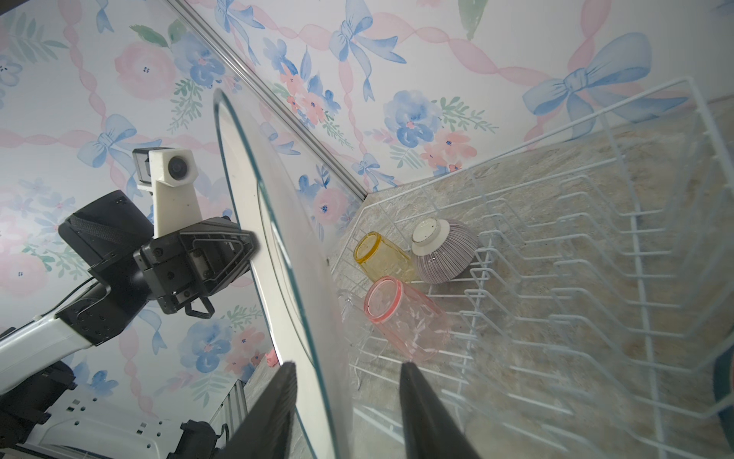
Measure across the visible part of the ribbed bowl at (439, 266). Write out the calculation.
Actual size: about 10.1 cm
Edges: (421, 279), (470, 230)
Size in pixels = sqrt((470 - 421)^2 + (279 - 230)^2) = 69 px
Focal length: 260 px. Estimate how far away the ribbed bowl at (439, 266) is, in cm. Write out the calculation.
Distance from the camera = focal length * actual size / size in pixels = 260 * 10.1 / 69 = 38.1 cm
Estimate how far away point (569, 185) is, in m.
0.367
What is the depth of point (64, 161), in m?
0.617
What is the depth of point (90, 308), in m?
0.289
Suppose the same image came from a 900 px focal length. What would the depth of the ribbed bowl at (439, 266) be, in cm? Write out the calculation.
Distance from the camera = focal length * actual size / size in pixels = 900 * 10.1 / 69 = 131.7 cm
